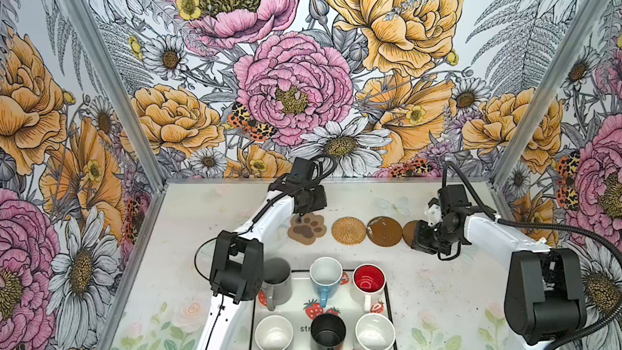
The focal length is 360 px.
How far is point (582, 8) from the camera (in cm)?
85.8
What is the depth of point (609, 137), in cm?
81.8
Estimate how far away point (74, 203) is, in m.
0.843
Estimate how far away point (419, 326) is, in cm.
91.0
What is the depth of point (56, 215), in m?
0.782
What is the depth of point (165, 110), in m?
1.079
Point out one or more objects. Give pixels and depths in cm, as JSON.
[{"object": "white strawberry serving tray", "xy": [346, 301], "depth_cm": 95.2}, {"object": "black mug", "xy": [328, 331], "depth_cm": 87.8}, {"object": "red inside white mug", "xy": [369, 279], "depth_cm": 95.7}, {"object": "white mug purple handle", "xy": [274, 335], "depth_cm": 87.5}]
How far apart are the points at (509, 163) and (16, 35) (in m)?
1.349
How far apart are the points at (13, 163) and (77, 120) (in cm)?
22.7
